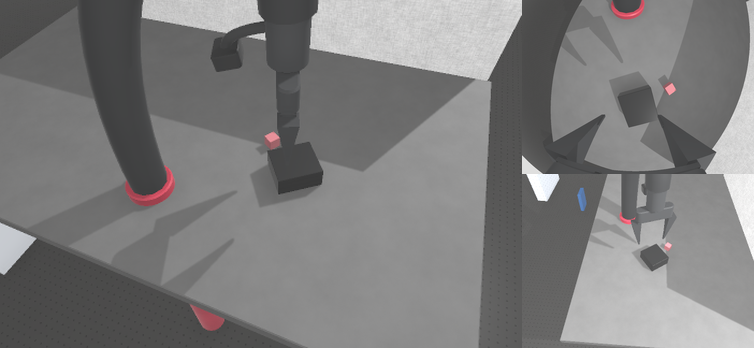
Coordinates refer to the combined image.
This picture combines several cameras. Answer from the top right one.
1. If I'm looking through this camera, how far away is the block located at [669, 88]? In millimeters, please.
243 mm
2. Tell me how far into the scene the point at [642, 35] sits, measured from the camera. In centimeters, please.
24 cm
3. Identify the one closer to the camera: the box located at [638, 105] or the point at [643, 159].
the box located at [638, 105]
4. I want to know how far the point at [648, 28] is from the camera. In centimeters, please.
24 cm
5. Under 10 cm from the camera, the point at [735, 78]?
no
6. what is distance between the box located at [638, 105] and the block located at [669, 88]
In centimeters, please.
9 cm
